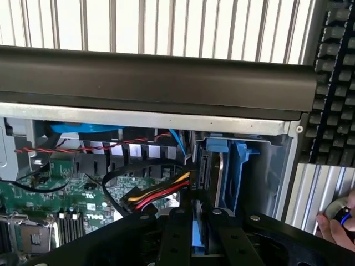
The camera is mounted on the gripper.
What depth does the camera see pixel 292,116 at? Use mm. 150 millimeters
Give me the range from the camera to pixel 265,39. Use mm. 302 millimeters
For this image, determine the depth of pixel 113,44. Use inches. 12.1 inches
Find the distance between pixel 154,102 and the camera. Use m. 0.149 meters
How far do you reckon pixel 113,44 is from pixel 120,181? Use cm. 20.1 centimeters
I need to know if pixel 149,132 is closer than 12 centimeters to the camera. No
